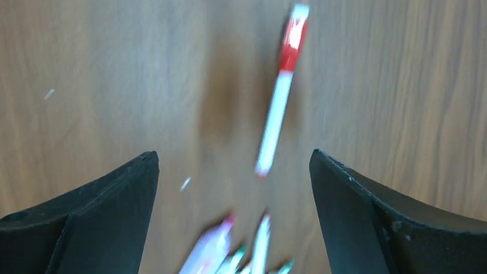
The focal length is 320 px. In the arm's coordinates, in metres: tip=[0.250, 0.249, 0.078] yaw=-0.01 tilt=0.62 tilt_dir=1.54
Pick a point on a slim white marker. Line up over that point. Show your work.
Slim white marker: at (298, 20)
Where the gripper would land: (232, 120)
Offset right in the image ~ 0.040 m
Offset up in the image ~ 0.065 m
Image right, in the arm's axes = (cos(yaw), sin(yaw)) = (cos(-0.01), sin(-0.01)) = (1.000, -0.010)
Image up, in the arm's axes = (-sin(yaw), cos(yaw)) = (0.010, 1.000)
Move = offset right * image right + offset up * image up = 0.040 * (1.000, -0.010) + 0.065 * (0.010, 1.000) = (0.041, 0.065) m
Goal = tip + move = (0.250, 0.249) + (0.041, 0.065) = (0.291, 0.314) m
Distance to move = sqrt(0.041**2 + 0.065**2) = 0.077 m
Lined up before the move (within 0.02 m)? 0.077 >= 0.02, so no
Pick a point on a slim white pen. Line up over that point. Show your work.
Slim white pen: at (260, 247)
Where the gripper would land: (232, 120)
Offset right in the image ~ 0.021 m
Offset up in the image ~ -0.100 m
Image right, in the arm's axes = (cos(yaw), sin(yaw)) = (cos(-0.01), sin(-0.01)) = (1.000, -0.010)
Image up, in the arm's axes = (-sin(yaw), cos(yaw)) = (0.010, 1.000)
Move = offset right * image right + offset up * image up = 0.021 * (1.000, -0.010) + (-0.100) * (0.010, 1.000) = (0.020, -0.100) m
Goal = tip + move = (0.250, 0.249) + (0.020, -0.100) = (0.270, 0.149) m
Distance to move = sqrt(0.020**2 + (-0.100)**2) = 0.102 m
Lined up before the move (within 0.02 m)? 0.102 >= 0.02, so no
